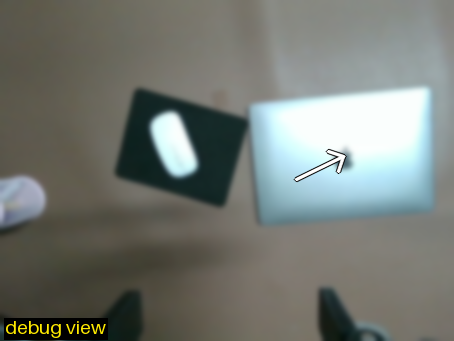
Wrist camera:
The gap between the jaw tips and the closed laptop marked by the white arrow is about 400 mm.
